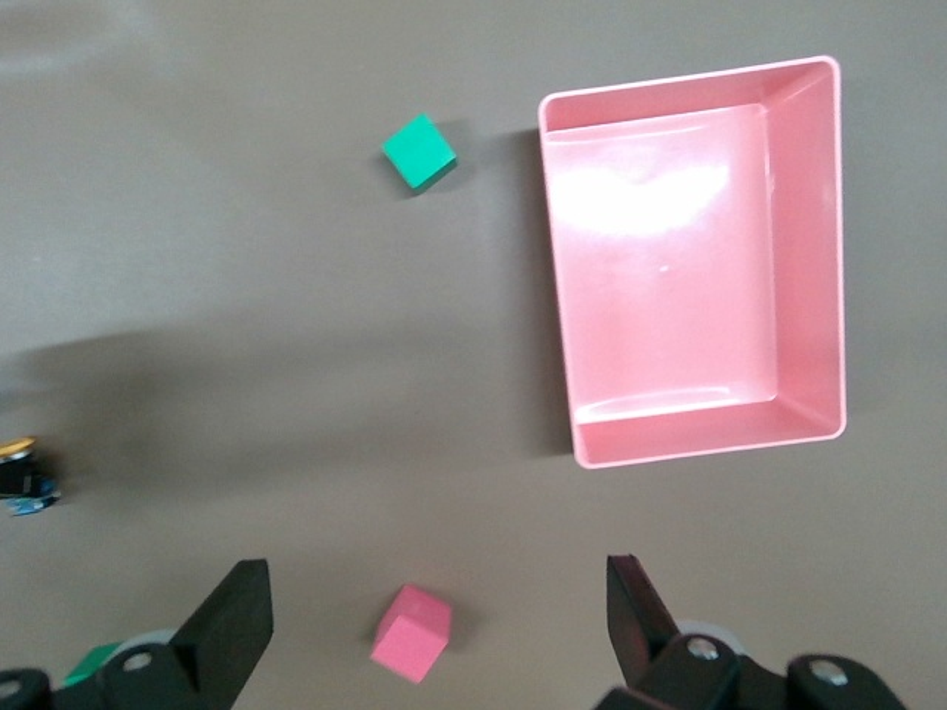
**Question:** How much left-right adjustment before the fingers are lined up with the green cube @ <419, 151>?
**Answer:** Left by 3.7 cm

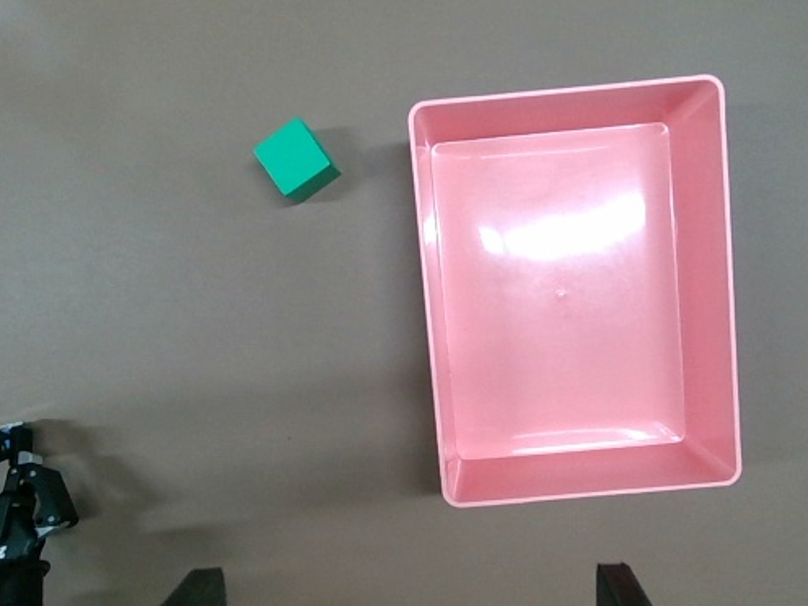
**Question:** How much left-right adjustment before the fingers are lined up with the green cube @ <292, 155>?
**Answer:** Left by 12.2 cm

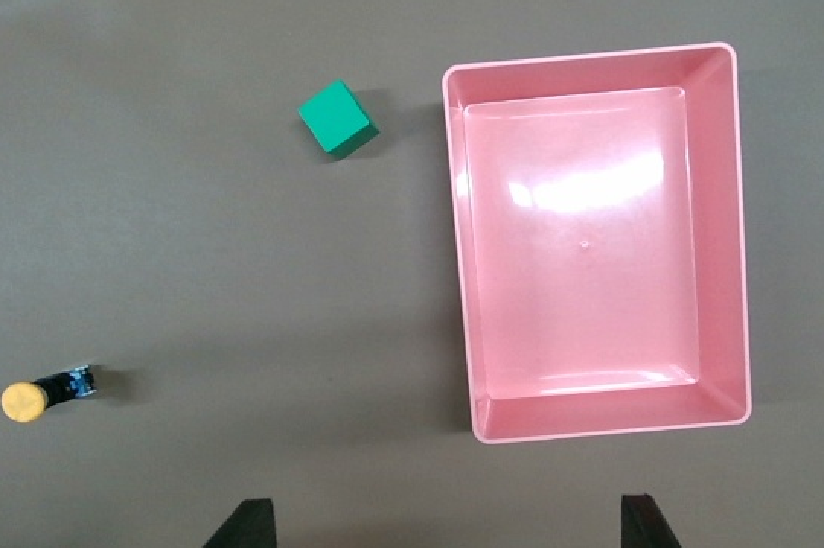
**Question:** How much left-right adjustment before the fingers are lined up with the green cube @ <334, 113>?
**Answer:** Left by 12.5 cm

